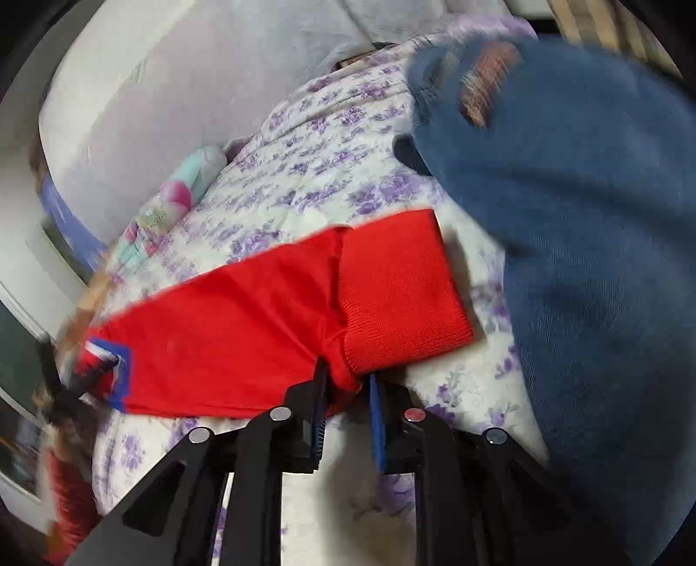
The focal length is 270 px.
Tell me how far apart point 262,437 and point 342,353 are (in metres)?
0.047

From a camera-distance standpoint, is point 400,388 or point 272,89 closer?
point 400,388

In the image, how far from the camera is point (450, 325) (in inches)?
3.68

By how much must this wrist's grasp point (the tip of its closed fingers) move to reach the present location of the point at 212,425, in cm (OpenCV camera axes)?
(-8.7, 4.4, 0.8)

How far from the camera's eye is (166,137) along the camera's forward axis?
2.192ft

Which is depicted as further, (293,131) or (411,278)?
(293,131)

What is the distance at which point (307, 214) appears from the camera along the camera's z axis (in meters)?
0.251

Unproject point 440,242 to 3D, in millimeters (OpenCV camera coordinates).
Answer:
(41, -24, 114)

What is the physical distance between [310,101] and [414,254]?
648 millimetres

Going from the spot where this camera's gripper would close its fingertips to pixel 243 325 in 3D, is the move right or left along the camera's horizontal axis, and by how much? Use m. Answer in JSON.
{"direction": "left", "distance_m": 0.070}

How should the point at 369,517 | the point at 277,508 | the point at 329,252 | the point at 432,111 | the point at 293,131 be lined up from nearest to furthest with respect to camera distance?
the point at 277,508
the point at 369,517
the point at 329,252
the point at 432,111
the point at 293,131

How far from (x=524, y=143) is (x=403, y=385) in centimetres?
10.9

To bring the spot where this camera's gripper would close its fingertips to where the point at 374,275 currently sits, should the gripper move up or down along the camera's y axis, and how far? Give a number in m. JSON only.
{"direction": "up", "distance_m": 0.045}

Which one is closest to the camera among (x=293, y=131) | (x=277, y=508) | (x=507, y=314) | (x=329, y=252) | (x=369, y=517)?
(x=277, y=508)

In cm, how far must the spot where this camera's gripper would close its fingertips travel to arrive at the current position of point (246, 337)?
7.2

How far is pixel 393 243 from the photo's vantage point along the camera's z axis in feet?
0.392

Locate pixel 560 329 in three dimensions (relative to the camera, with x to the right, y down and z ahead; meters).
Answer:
(0.067, 0.011, 0.065)

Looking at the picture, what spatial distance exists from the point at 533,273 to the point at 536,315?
0.016 m

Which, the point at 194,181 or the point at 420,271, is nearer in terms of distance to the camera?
the point at 420,271

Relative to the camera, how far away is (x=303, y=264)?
0.140 m

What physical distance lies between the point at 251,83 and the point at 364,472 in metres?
0.901

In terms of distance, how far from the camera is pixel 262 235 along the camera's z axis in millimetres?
275

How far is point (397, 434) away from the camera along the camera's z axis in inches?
2.81

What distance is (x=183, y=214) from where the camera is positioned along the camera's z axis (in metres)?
0.585

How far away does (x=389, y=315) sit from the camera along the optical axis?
0.102 m

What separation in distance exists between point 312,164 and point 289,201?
4.15 inches

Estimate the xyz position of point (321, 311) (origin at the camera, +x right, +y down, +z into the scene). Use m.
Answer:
(-0.013, 0.007, 0.124)
